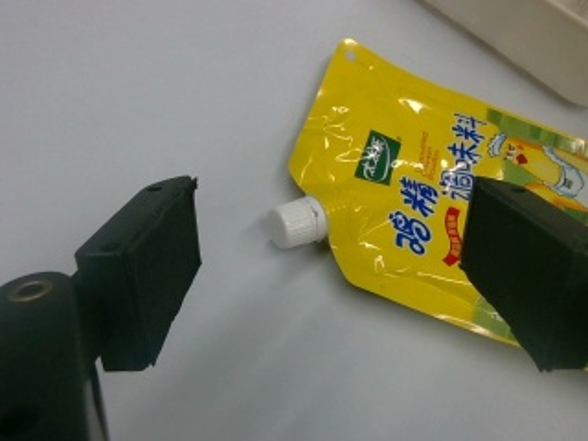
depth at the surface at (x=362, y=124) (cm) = 22
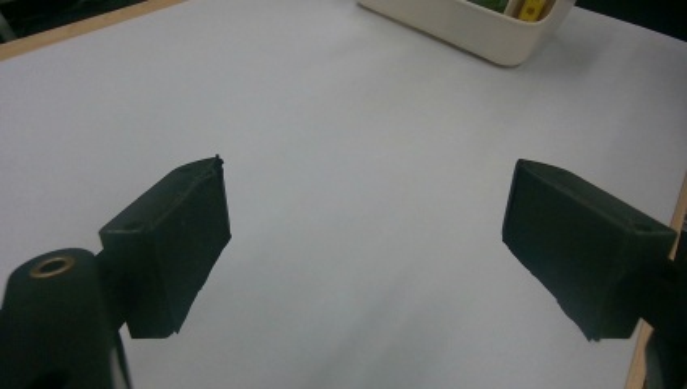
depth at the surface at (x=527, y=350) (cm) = 18
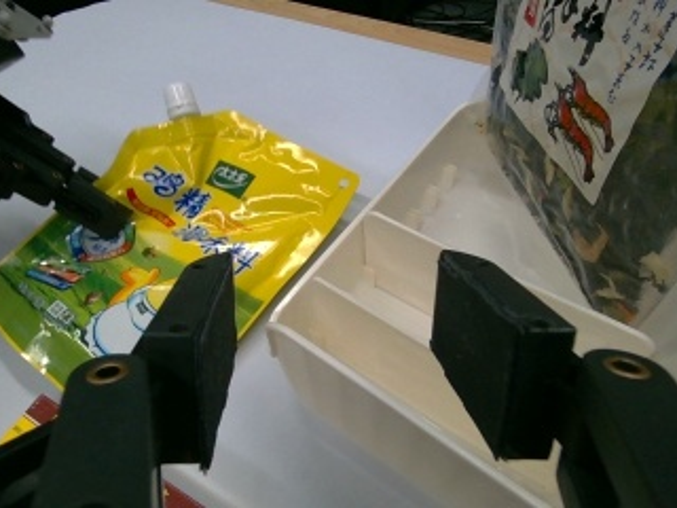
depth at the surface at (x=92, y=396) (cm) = 6
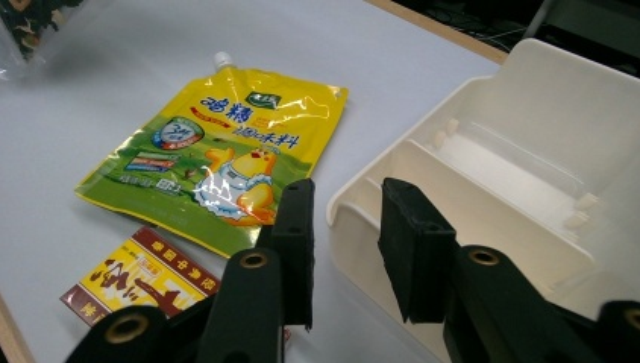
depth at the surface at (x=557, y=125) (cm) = 28
